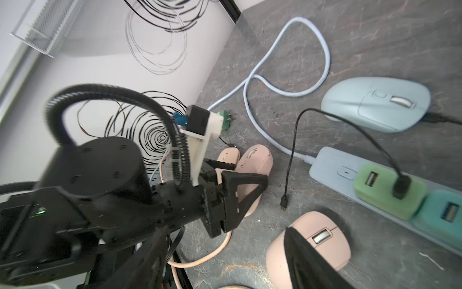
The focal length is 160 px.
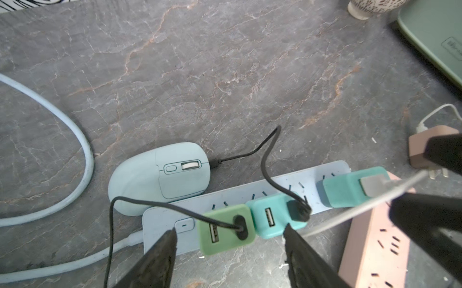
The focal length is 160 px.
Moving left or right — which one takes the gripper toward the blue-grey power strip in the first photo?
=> Right.
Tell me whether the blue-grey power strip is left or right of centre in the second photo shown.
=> Left.
